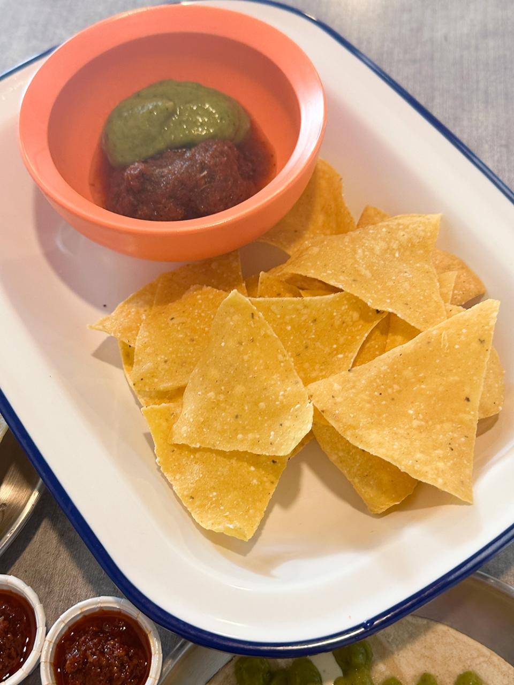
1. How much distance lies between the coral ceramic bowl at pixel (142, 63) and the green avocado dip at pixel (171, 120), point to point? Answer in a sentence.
The distance of the coral ceramic bowl at pixel (142, 63) from the green avocado dip at pixel (171, 120) is about 3.8cm.
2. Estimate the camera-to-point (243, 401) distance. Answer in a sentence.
Point (243, 401) appears at a camera distance of 32.3cm.
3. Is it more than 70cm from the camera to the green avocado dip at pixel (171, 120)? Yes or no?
No
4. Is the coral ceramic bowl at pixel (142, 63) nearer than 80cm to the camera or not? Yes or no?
Yes
